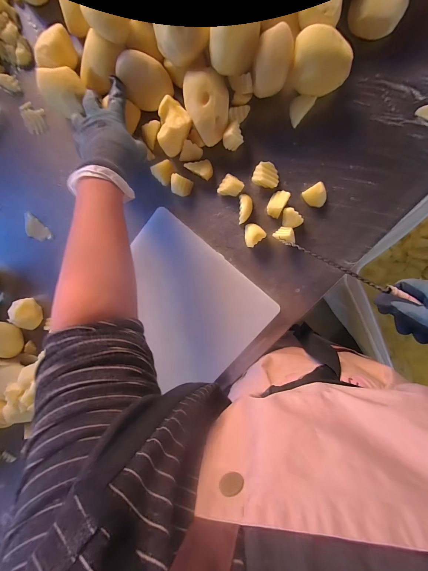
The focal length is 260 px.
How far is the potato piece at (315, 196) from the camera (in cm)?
38.6
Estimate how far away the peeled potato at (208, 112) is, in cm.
35.8
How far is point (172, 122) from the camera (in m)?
0.351
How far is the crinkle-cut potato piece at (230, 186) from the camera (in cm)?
39.1
